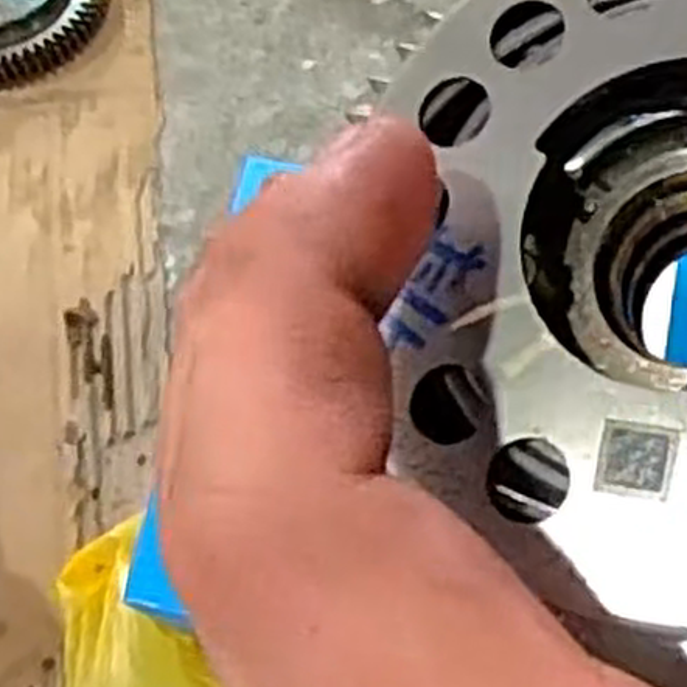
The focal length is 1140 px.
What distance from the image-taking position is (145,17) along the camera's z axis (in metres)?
0.55

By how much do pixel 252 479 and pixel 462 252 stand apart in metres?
0.04

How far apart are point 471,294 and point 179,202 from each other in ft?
1.37

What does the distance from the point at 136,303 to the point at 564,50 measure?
1.295ft

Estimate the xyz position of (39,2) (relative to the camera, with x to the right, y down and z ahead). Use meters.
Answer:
(-0.139, -0.157, 0.525)

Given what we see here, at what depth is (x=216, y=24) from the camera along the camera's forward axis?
55.6cm

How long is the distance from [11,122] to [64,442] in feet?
0.53

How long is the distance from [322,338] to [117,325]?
1.357ft

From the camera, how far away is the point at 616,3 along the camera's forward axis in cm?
11.5

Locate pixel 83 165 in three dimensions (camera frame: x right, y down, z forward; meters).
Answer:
(-0.119, -0.082, 0.524)

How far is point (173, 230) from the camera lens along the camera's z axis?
0.51 metres

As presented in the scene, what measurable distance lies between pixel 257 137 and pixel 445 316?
42.6 cm

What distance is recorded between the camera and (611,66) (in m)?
0.11

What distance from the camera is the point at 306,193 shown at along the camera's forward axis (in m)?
0.09

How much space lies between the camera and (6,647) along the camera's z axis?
441 mm

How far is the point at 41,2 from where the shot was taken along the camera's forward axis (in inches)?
20.66

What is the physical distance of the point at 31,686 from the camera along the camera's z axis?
43.6 cm

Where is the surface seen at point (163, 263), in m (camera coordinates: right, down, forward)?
(-0.078, -0.035, 0.502)
